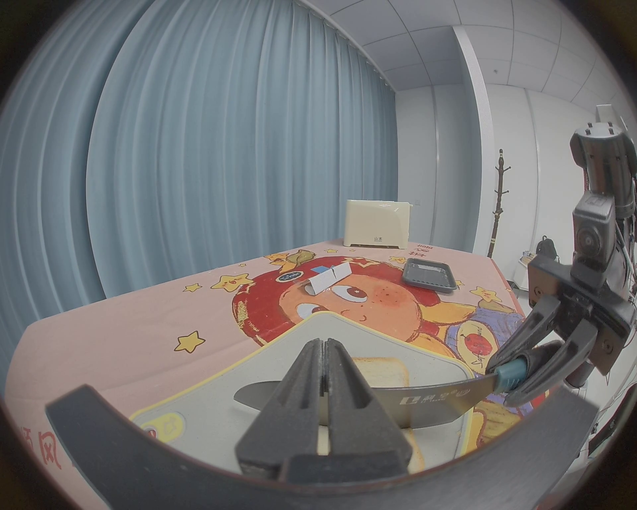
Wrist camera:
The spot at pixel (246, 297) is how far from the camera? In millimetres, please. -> Close to 265 millimetres.
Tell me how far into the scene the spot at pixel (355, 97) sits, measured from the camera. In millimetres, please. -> 1395 millimetres.
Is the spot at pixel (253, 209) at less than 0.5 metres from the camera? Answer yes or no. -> No
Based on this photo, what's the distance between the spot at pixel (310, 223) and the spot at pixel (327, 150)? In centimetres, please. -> Around 61.1 centimetres, point to point.
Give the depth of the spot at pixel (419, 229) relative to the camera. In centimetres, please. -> About 257.8 centimetres from the camera.
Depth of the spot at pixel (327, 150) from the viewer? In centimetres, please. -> The depth is 124.7 centimetres.
